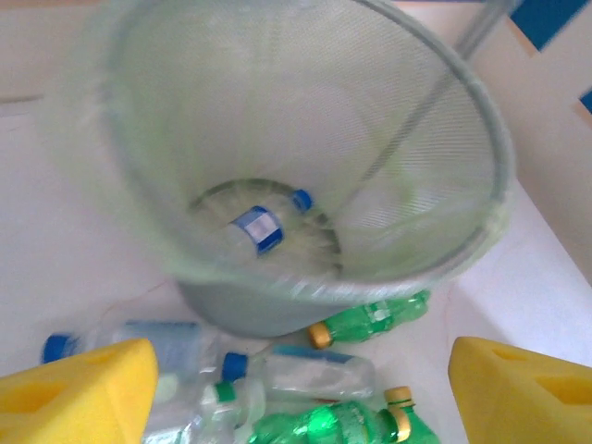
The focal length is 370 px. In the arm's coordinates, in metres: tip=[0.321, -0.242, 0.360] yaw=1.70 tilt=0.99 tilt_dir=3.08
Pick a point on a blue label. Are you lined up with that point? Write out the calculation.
Blue label: at (264, 228)
Going straight down, the gripper lands at: (220, 406)
Offset right in the picture ≈ 0.035 m
Offset up in the picture ≈ 0.189 m
Picture right, in the arm's axes = (cos(yaw), sin(yaw)) = (cos(1.70), sin(1.70)) = (-0.129, 0.992)
Picture up, in the arm's axes = (-sin(yaw), cos(yaw)) = (-0.992, -0.129)
Move = offset right × picture right + offset up × picture up = 0.035 × (-0.129, 0.992) + 0.189 × (-0.992, -0.129) = (-0.192, 0.010) m
New position = tip + move = (0.321, -0.242) + (-0.192, 0.010) = (0.129, -0.232) m
Distance to move = √((-0.192)² + 0.010²) = 0.192 m
Lined up (within 0.02 m)? 0.192 ≥ 0.02, so no
